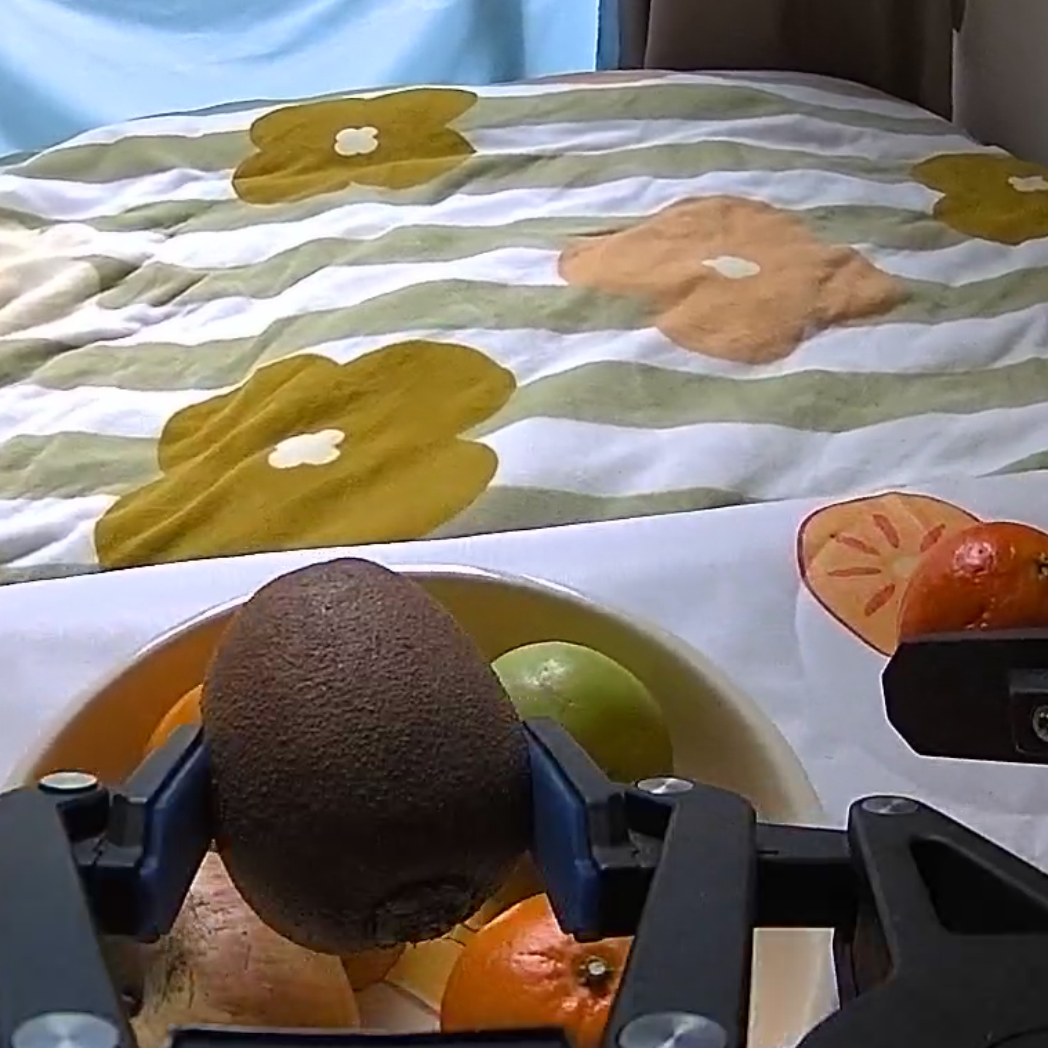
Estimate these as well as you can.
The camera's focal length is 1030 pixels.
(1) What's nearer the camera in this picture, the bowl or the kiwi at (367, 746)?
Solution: The kiwi.
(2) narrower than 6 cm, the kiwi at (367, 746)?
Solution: Yep.
